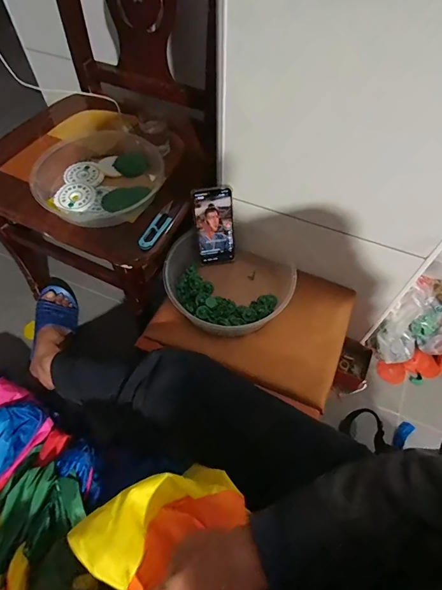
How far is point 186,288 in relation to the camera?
706 millimetres

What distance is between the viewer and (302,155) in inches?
24.67

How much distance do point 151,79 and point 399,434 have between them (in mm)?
952

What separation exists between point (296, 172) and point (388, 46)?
22.0cm

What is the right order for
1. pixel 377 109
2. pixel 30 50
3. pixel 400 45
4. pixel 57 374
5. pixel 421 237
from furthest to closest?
1. pixel 30 50
2. pixel 57 374
3. pixel 421 237
4. pixel 377 109
5. pixel 400 45

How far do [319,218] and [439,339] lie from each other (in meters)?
0.491

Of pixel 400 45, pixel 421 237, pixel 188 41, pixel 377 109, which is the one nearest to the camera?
pixel 400 45

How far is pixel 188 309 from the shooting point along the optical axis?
673 mm

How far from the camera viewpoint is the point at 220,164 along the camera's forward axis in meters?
0.632

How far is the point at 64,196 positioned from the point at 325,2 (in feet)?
1.621

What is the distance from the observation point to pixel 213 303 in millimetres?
692

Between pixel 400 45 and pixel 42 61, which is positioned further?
pixel 42 61

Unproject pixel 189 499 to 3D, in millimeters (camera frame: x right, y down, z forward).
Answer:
(-38, 244, 433)

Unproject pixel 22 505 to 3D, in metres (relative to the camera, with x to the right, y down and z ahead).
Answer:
(-0.346, 0.367, 0.632)

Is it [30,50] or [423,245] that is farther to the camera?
[30,50]

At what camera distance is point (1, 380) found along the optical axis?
2.382ft

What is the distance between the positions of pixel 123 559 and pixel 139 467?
346mm

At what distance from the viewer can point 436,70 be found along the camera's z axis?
1.454 feet

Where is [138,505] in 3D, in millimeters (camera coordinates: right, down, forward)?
(-96, 246, 423)

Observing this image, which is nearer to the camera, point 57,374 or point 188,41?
point 188,41

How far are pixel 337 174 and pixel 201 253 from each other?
0.295 meters

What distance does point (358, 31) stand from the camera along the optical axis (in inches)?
18.64

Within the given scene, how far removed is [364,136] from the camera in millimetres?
565
